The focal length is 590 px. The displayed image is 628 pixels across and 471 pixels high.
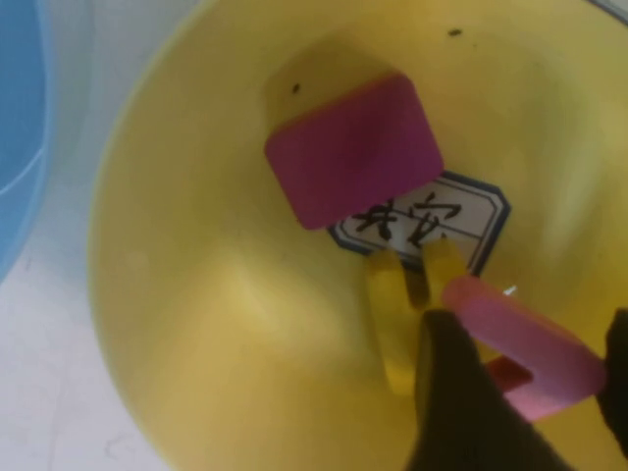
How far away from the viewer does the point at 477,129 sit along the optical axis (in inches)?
5.15

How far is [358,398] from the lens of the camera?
14.8cm

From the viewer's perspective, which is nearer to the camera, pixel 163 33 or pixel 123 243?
pixel 123 243

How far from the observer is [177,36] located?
0.274 feet

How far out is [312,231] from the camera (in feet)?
0.454

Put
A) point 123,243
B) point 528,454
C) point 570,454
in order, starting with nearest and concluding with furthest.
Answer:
point 528,454, point 123,243, point 570,454

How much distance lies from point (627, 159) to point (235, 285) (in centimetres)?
9.1

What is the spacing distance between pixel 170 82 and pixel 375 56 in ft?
0.169

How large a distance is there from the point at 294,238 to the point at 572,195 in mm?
63

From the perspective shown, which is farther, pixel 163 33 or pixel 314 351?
pixel 314 351

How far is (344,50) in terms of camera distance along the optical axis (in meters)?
0.125

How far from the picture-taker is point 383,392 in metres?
0.149

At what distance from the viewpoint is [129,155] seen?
9.3 cm

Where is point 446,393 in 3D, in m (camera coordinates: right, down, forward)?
(0.020, 0.021, 0.083)

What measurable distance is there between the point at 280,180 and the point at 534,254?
0.063m

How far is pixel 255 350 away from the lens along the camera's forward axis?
5.64 inches

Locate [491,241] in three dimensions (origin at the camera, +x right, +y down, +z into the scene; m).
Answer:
(0.043, 0.000, 0.139)

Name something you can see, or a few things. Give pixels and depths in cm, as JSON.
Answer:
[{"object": "white label", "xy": [432, 221], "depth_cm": 13.8}]
